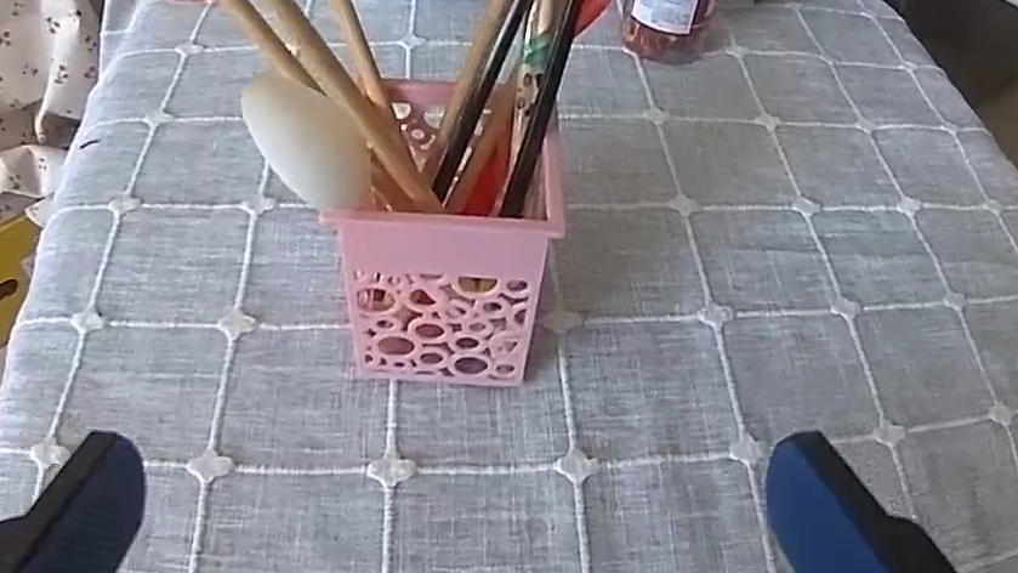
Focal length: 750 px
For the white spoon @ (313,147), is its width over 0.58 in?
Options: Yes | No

Yes

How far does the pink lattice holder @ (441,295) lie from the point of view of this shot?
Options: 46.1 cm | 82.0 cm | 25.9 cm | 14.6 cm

25.9 cm

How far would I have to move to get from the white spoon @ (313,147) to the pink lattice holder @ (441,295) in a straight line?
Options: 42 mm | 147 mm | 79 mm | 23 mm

79 mm

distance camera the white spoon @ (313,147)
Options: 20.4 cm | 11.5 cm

20.4 cm

